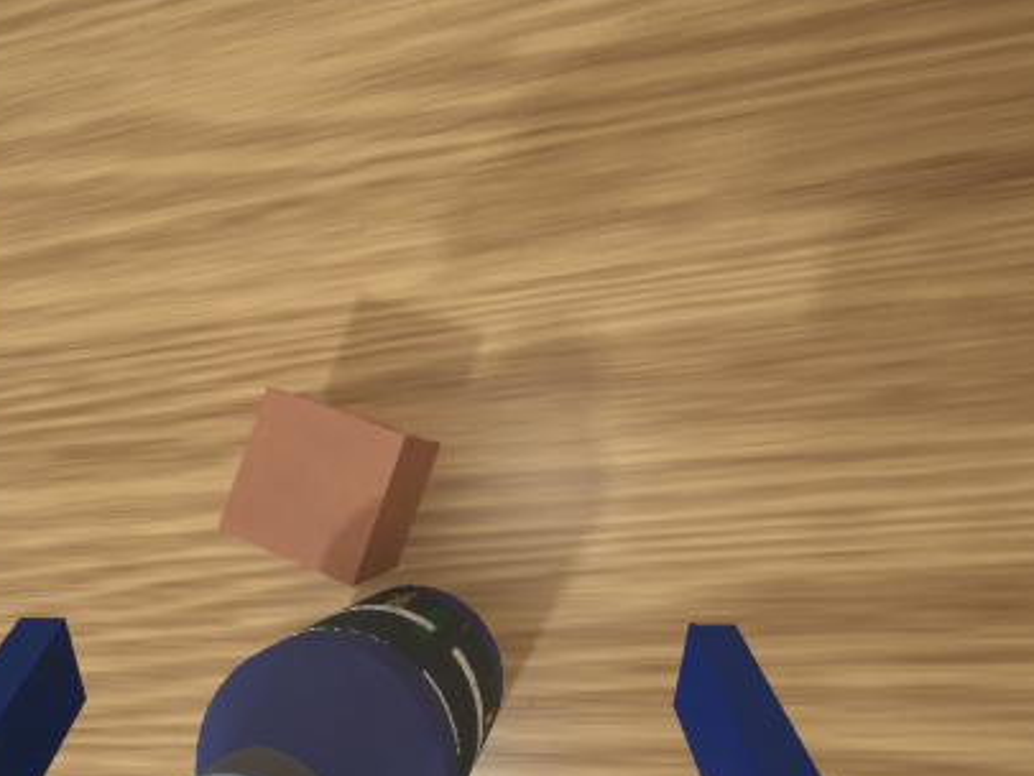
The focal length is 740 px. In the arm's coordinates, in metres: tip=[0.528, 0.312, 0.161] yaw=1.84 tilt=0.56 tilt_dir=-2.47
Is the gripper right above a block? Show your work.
Block: at (328, 486)
Going straight down, the gripper lands at: (488, 572)
Offset right in the image ≈ -0.040 m
Offset up in the image ≈ 0.029 m
Image right, in the arm's axes = (cos(yaw), sin(yaw)) = (cos(1.84), sin(1.84)) = (-0.266, 0.964)
Image up, in the arm's axes = (-sin(yaw), cos(yaw)) = (-0.964, -0.266)
Move = offset right × image right + offset up × image up = -0.040 × (-0.266, 0.964) + 0.029 × (-0.964, -0.266) = (-0.017, -0.046) m
Goal = tip + move = (0.528, 0.312) + (-0.017, -0.046) = (0.511, 0.266) m
Distance to move = √((-0.017)² + (-0.046)²) = 0.049 m
Lined up (within 0.02 m)? 0.049 ≥ 0.02, so no
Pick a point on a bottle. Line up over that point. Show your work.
Bottle: at (338, 751)
Going straight down, the gripper lands at: (488, 572)
Offset right in the image ≈ -0.013 m
Offset up in the image ≈ -0.022 m
Image right, in the arm's axes = (cos(yaw), sin(yaw)) = (cos(1.84), sin(1.84)) = (-0.266, 0.964)
Image up, in the arm's axes = (-sin(yaw), cos(yaw)) = (-0.964, -0.266)
Move = offset right × image right + offset up × image up = -0.013 × (-0.266, 0.964) + (-0.022) × (-0.964, -0.266) = (0.025, -0.007) m
Goal = tip + move = (0.528, 0.312) + (0.025, -0.007) = (0.553, 0.305) m
Distance to move = √(0.025² + (-0.007)²) = 0.026 m
Lined up to begin with (within 0.02 m)? 0.026 ≥ 0.02, so no
